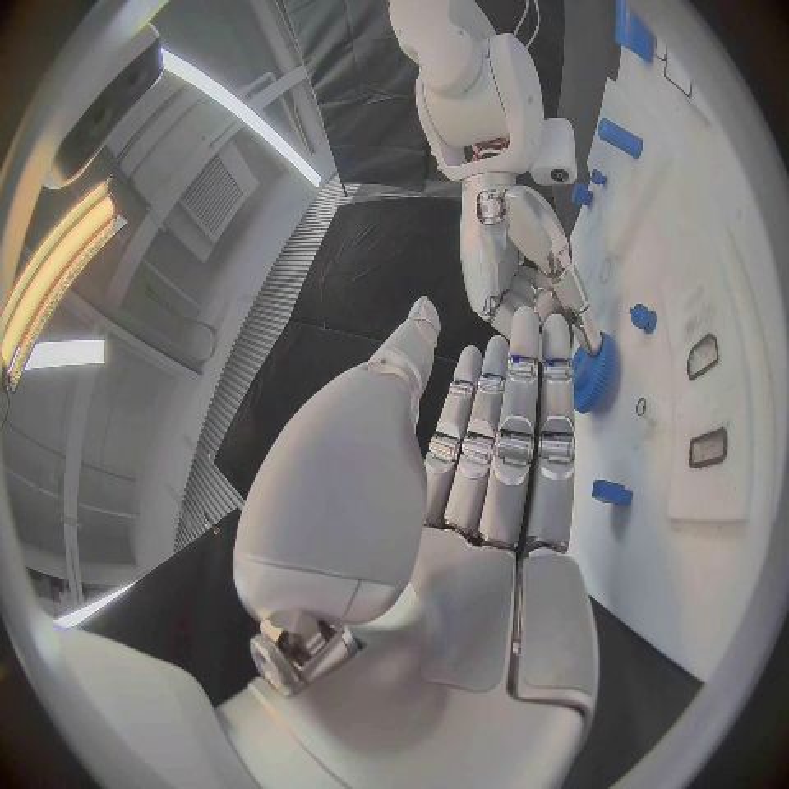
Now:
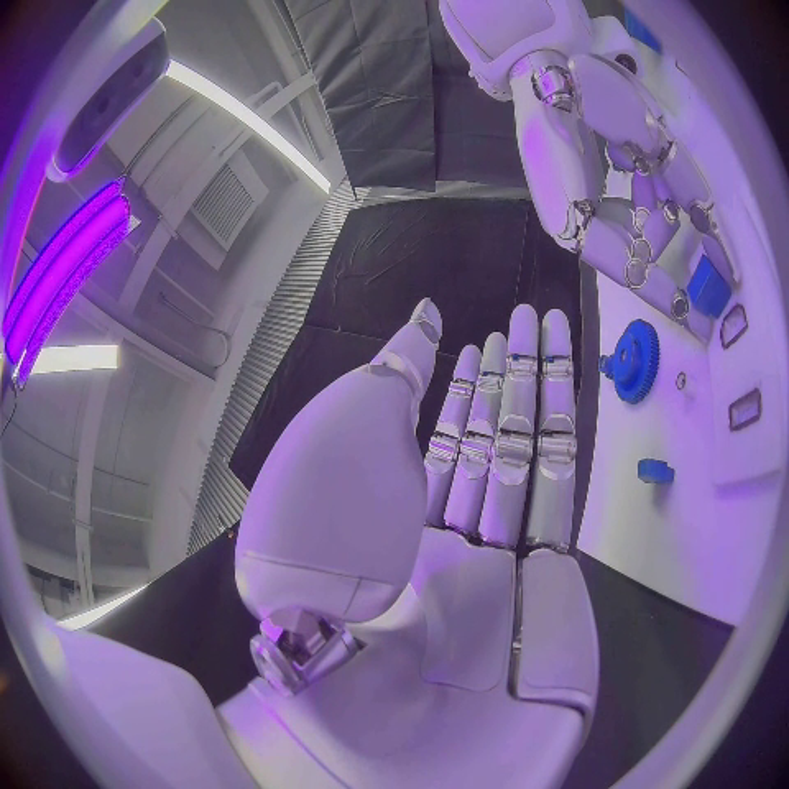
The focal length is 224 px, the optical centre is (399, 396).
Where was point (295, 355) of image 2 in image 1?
[280, 352]
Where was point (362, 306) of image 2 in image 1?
[348, 304]
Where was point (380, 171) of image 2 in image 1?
[370, 168]
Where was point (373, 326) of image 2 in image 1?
[359, 324]
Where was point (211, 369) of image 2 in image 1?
[197, 363]
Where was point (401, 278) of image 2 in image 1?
[388, 277]
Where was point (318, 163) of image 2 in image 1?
[308, 157]
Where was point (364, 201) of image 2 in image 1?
[353, 198]
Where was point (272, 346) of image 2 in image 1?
[257, 341]
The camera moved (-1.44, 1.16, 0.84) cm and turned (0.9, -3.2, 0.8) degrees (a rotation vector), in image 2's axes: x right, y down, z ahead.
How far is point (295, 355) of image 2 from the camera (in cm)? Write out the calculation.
In image 1: (280, 352)
Lens distortion: too large to triangulate
Depth: about 114.3 cm
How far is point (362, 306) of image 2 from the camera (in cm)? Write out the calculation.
In image 1: (348, 304)
Lens distortion: too large to triangulate
Depth: about 102.9 cm
